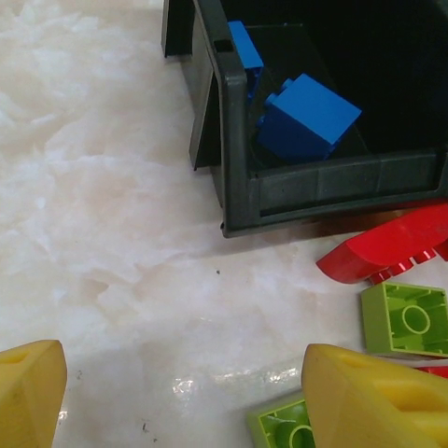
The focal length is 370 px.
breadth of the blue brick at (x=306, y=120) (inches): 1.7
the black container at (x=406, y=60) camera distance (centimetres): 18.7
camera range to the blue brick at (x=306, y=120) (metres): 0.187
